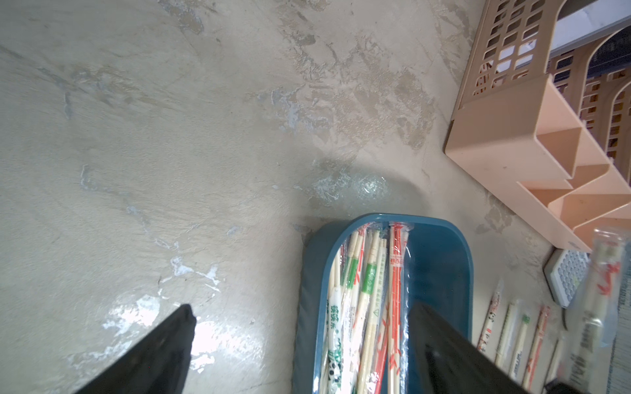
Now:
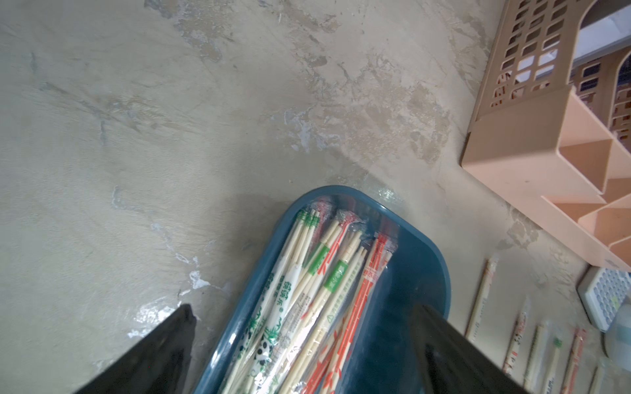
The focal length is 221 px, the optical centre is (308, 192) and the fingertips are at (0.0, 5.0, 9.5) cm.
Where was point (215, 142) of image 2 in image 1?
[197, 120]
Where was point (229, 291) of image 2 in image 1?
[215, 277]
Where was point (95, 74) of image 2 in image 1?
[56, 38]
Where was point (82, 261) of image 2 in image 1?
[47, 247]
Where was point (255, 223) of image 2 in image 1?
[241, 206]
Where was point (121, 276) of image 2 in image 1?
[94, 264]
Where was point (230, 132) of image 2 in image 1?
[213, 110]
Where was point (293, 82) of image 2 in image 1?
[280, 60]
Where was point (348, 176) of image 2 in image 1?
[336, 160]
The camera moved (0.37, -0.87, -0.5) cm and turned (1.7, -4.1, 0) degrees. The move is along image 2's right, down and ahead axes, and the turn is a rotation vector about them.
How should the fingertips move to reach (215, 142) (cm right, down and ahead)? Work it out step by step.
Same point in image 1: (197, 120)
Lens distortion: small, but non-square pixels can throw off triangulation
Estimated depth ≈ 19.8 cm
Right of the camera ≈ -8.3 cm
Down from the camera ≈ -4.2 cm
Offset = (right, down, depth) - fingertips = (-8.3, -4.2, 19.8) - (0.0, 5.0, 9.5) = (-8.3, -9.2, 10.3) cm
Would closing now pinch that exact spot? no
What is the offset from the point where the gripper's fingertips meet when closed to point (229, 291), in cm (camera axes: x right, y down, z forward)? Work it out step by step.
Same point in image 1: (215, 277)
Lens distortion: small
Corrected for the turn = (215, 277) rotated by (-1.7, 4.1, 0) degrees = (232, 282)
Disparity in y = 282 - 291 = -9 px, too small to triangulate
Estimated depth ≈ 19.5 cm
Right of the camera ≈ -6.9 cm
Down from the camera ≈ 8.2 cm
Offset = (right, down, depth) - fingertips = (-6.9, 8.2, 19.5) - (0.0, 5.0, 9.5) = (-6.9, 3.2, 10.0) cm
Would closing now pinch that exact spot? no
